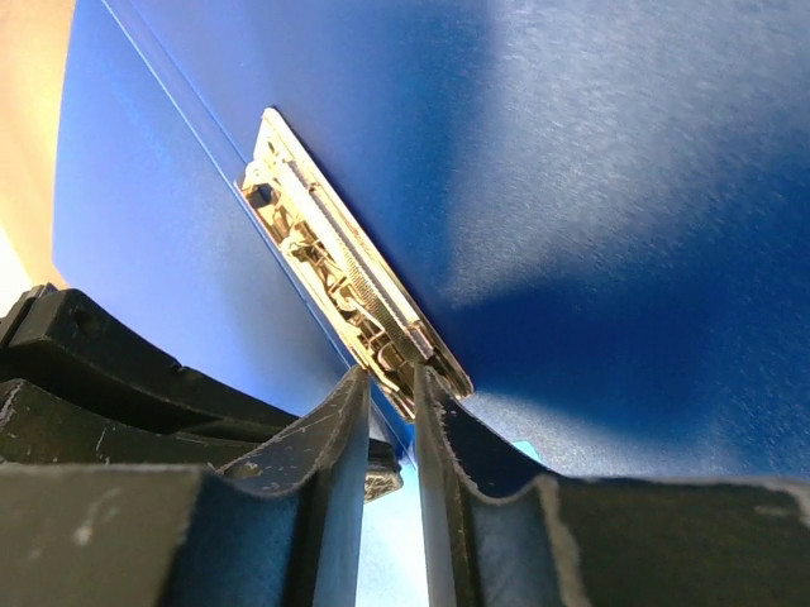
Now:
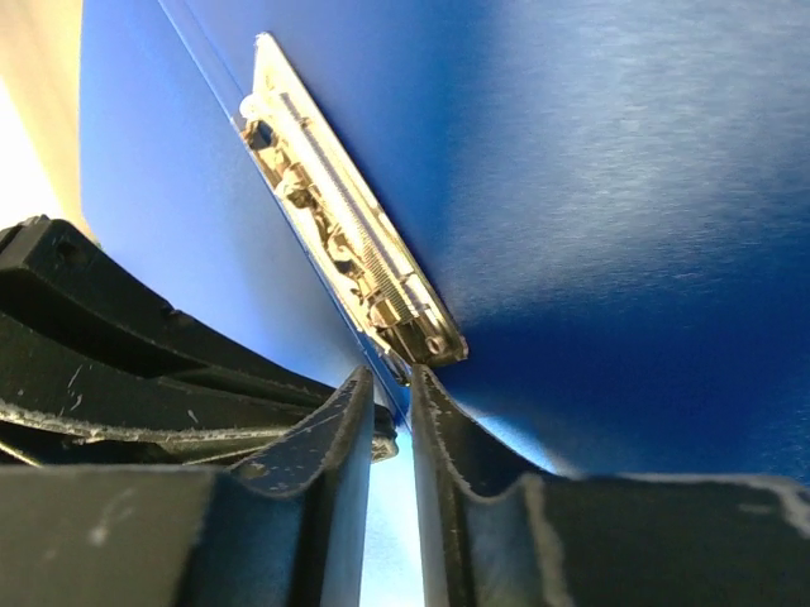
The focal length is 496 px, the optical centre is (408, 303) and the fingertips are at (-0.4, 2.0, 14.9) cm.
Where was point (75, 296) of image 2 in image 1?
[94, 362]
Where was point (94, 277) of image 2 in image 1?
[108, 343]
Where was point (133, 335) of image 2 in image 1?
[149, 395]
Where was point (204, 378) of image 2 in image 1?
[218, 430]
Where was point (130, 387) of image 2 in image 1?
[152, 445]
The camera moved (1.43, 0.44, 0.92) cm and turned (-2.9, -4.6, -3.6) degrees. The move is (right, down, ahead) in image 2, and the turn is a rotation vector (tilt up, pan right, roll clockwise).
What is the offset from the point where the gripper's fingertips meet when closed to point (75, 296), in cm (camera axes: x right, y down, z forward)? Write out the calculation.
Same point in image 1: (94, 362)
Lens distortion: small
With the camera's turn undone = (94, 362) rotated by (2.9, 4.6, 3.6) degrees = (146, 317)
Disparity in x = 146 - 75 = 71 px
Pixels from centre = 146 - 408 = -262 px
Depth = (focal length * move right - pixels from centre * move ahead) / disparity = (496 * 1.43 - (-262) * 0.92) / 71 = (709.28 - (-241.04)) / 71 = 950.32 / 71 = 13.4 cm
Right of the camera: about -9.2 cm
Down from the camera: about -0.2 cm
From the fingertips = (right, down, depth) - fingertips = (-9.2, -0.2, 13.4) - (-0.4, 2.0, 14.9) = (-8.8, -2.2, -1.5) cm
Between the fingers? no
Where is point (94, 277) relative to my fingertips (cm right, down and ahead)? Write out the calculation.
Same point in image 1: (108, 343)
Lens distortion: small
With the camera's turn undone = (108, 343) rotated by (2.9, 4.6, 3.6) degrees = (159, 300)
Disparity in x = 159 - 94 = 65 px
Pixels from centre = 159 - 408 = -249 px
Depth = (focal length * move right - pixels from centre * move ahead) / disparity = (496 * 1.43 - (-249) * 0.92) / 65 = (709.28 - (-229.08)) / 65 = 938.36 / 65 = 14.4 cm
Right of the camera: about -9.3 cm
Down from the camera: about -0.7 cm
From the fingertips = (right, down, depth) - fingertips = (-9.3, -0.7, 14.4) - (-0.4, 2.0, 14.9) = (-8.9, -2.7, -0.5) cm
Between the fingers? no
